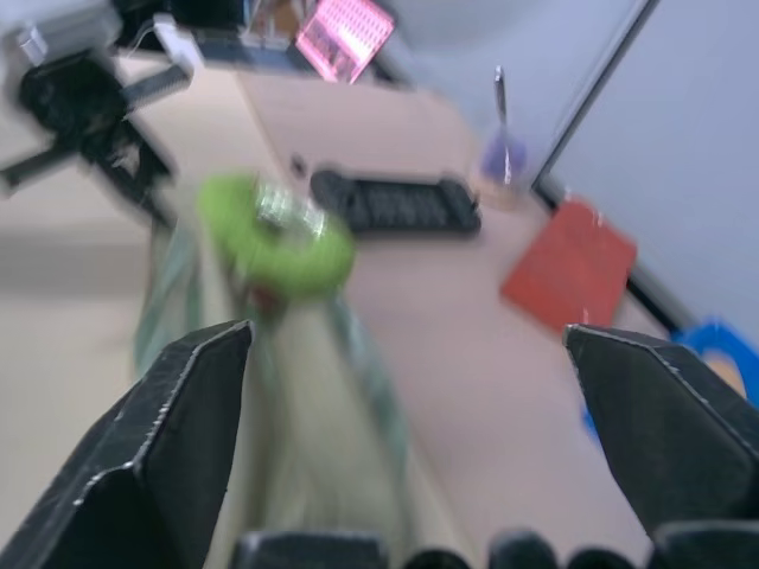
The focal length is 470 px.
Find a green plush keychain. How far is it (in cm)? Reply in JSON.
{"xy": [288, 248], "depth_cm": 21.4}
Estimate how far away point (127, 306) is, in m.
0.375
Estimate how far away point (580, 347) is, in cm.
9.9
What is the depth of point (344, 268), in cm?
21.9
